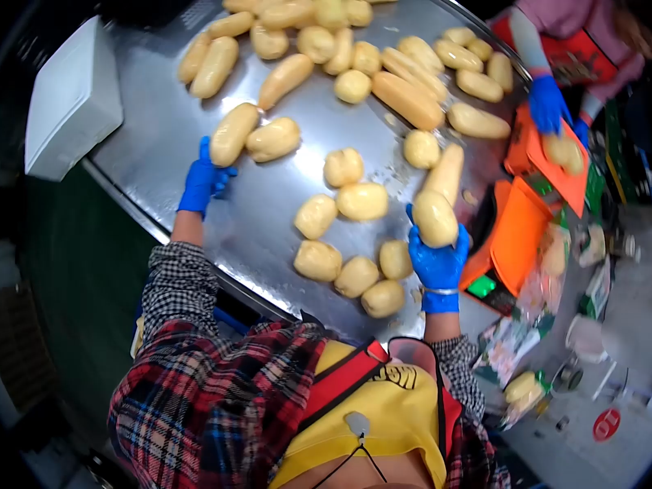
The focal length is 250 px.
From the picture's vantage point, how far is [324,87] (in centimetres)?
48.6

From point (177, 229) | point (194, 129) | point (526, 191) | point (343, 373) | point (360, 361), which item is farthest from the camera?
point (194, 129)

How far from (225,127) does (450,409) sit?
55.8 centimetres

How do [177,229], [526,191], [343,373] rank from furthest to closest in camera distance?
[526,191], [177,229], [343,373]

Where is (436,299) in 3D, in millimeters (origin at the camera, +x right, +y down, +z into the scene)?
(186, 94, 391)

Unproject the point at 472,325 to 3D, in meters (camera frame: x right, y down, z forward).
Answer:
(0.390, 0.219, 0.566)

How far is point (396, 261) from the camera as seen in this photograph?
0.480 metres

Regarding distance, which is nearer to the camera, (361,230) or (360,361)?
(360,361)

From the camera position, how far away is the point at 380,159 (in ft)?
1.683

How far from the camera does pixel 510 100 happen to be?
1.653ft

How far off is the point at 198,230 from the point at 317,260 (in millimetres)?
225

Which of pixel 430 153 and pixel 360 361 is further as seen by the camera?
pixel 430 153

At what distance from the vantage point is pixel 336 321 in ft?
1.749

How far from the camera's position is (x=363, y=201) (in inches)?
18.34

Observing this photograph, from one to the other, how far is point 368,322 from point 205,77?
0.674 meters

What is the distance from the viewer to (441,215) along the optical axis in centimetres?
35.4

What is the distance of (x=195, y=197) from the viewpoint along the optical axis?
0.393 metres

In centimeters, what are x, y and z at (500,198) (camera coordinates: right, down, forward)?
(41.6, -11.1, 48.8)

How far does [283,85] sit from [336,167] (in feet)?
0.698

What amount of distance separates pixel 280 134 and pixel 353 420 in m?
0.466

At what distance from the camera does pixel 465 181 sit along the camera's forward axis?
535 mm

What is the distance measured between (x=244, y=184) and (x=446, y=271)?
0.424 metres

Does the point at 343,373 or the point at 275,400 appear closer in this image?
the point at 275,400
